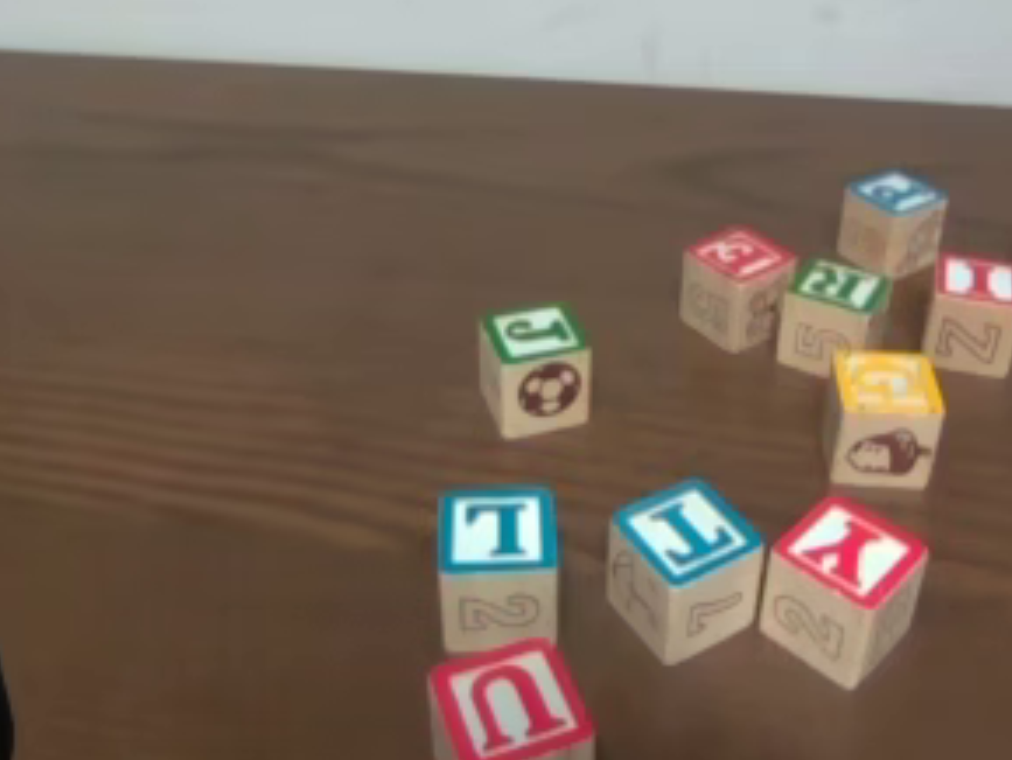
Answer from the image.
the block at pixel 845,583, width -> 1.5 in
